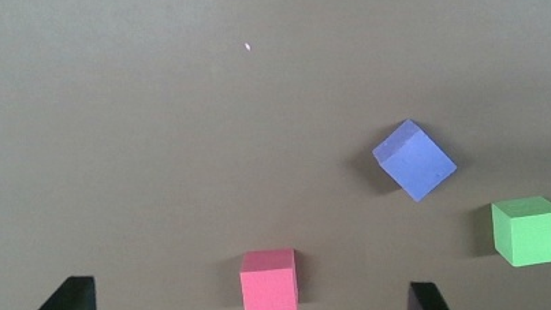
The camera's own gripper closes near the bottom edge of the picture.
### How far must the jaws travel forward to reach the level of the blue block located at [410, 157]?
about 41 centimetres

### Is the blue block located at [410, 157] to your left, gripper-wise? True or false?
false

